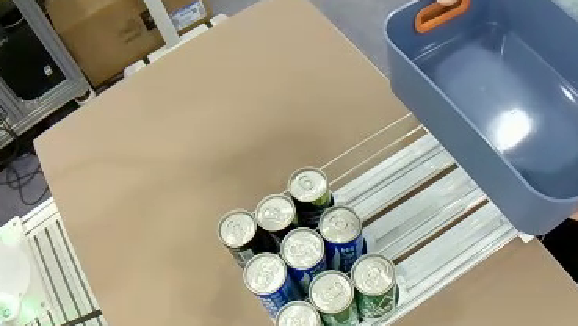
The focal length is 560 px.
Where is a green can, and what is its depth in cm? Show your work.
Location: (332, 293)
Endpoints: (320, 311), (355, 290)
Span in pixels = √((355 − 320)² + (311 − 290)²) = 41 px
Real span ≈ 4.6 cm
Distance = focal length × real span ÷ span in pixels = 560 × 4.6 ÷ 41 = 62.8 cm
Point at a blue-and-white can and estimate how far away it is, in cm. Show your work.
Location: (267, 278)
Endpoints: (254, 294), (287, 270)
Span in pixels = √((287 − 254)² + (294 − 270)²) = 41 px
Real span ≈ 4.8 cm
Distance = focal length × real span ÷ span in pixels = 560 × 4.8 ÷ 41 = 65.6 cm
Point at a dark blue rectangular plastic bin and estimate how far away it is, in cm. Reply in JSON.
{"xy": [506, 79], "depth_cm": 63.9}
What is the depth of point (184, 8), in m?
2.140
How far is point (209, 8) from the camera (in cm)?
227.6
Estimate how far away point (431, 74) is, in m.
0.652
